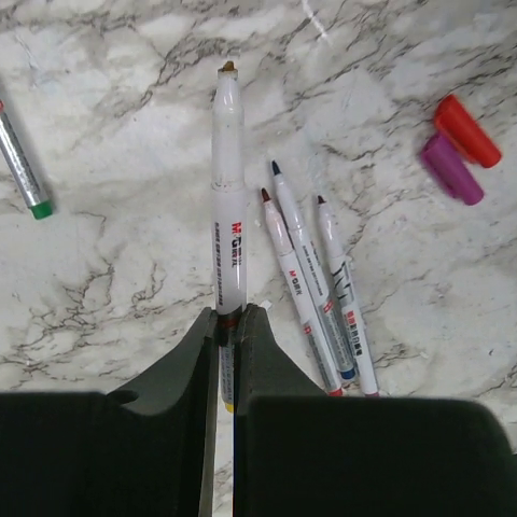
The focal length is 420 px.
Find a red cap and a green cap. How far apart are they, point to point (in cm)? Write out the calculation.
Red cap: pixel (453, 121), depth ≈ 20.0 cm
Green cap: pixel (41, 210), depth ≈ 20.7 cm
Gap in the image plane ≈ 20.4 cm
Depth gap = 20.7 − 20.0 = 0.7 cm
Distance = √(gap in the image plane² + depth gap²) = √(20.4² + 0.7²) = 20.4 cm
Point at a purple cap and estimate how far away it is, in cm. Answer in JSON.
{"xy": [438, 155], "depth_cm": 20.6}
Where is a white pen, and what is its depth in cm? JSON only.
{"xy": [299, 236], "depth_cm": 21.9}
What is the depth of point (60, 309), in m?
0.23
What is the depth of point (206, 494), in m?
0.07
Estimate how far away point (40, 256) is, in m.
0.22
